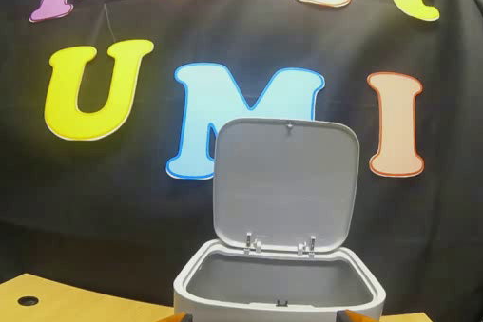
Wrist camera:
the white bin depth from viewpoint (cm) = 44.2
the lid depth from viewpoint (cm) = 42.5
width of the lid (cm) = 20.6
